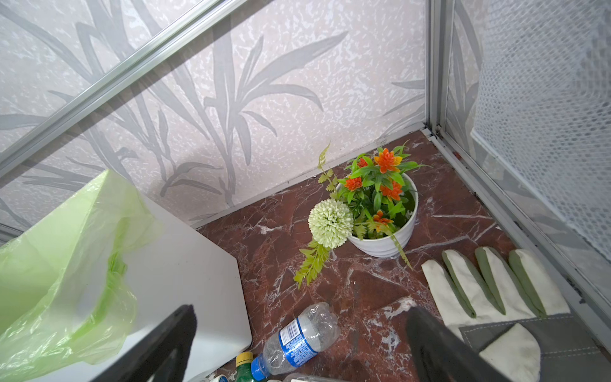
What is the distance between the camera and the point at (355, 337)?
The point at (355, 337) sits 34cm from the camera.
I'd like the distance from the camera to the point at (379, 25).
The picture puts the point at (379, 25) at a depth of 40cm.
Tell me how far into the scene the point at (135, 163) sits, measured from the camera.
Measured from the camera, the point at (135, 163) is 54cm away.
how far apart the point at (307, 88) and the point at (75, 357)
The distance from the point at (307, 88) to the point at (75, 357) is 50cm.
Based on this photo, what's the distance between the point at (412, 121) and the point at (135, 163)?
The real-world distance between the point at (412, 121) and the point at (135, 163) is approximately 71cm.
